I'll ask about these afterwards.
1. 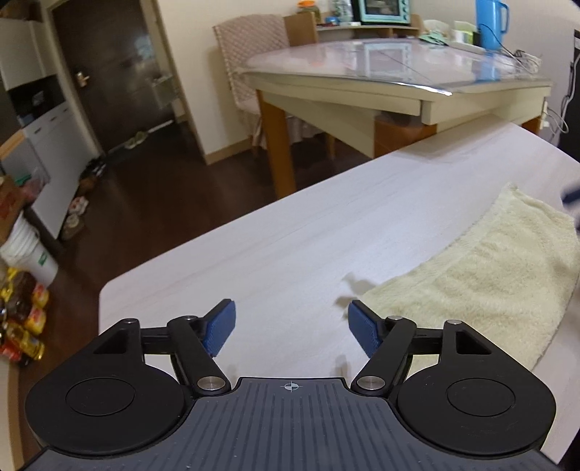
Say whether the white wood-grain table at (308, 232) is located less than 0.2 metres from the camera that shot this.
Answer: nope
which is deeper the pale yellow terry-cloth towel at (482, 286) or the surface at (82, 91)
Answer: the surface at (82, 91)
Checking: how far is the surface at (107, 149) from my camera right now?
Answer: 2.53 metres
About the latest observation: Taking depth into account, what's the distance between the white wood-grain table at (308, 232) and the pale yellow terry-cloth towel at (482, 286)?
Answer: 0.18 metres
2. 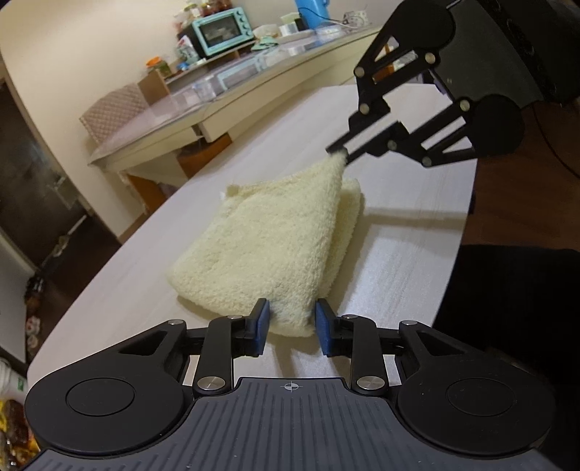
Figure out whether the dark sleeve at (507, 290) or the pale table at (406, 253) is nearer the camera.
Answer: the pale table
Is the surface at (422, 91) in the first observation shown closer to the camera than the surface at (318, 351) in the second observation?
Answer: nope
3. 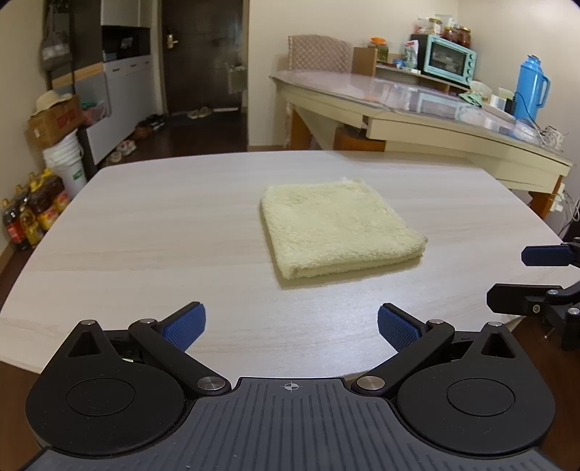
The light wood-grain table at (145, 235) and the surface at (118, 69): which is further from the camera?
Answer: the surface at (118, 69)
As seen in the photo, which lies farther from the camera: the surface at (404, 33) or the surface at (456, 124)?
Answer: the surface at (404, 33)
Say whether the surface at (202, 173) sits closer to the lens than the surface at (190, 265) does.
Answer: nope
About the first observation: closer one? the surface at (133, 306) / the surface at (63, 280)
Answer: the surface at (133, 306)
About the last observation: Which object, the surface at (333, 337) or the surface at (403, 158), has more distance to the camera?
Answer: the surface at (403, 158)
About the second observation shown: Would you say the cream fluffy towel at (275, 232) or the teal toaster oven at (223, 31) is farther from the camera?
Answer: the teal toaster oven
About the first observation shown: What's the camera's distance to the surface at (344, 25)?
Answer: 1.27 metres
